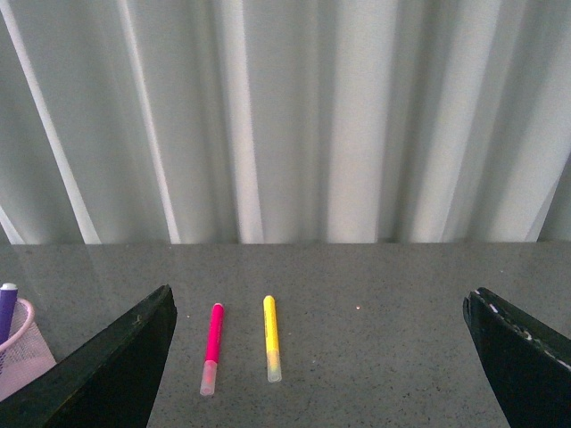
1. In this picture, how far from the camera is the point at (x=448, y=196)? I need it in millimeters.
Approximately 584 millimeters
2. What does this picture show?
Two dark gripper fingers reach in over a dark speckled surface with coloured markers on it, a pale container at the left edge and a light grey curtain behind.
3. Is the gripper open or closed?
The gripper is open.
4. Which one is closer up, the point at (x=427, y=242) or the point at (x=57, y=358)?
The point at (x=57, y=358)
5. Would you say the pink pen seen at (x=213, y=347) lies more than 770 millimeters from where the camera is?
No
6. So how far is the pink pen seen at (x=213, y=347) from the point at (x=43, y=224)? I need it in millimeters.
Approximately 477 millimeters
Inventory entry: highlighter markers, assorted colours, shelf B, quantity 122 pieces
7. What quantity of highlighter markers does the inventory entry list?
The entry lists 122 pieces.
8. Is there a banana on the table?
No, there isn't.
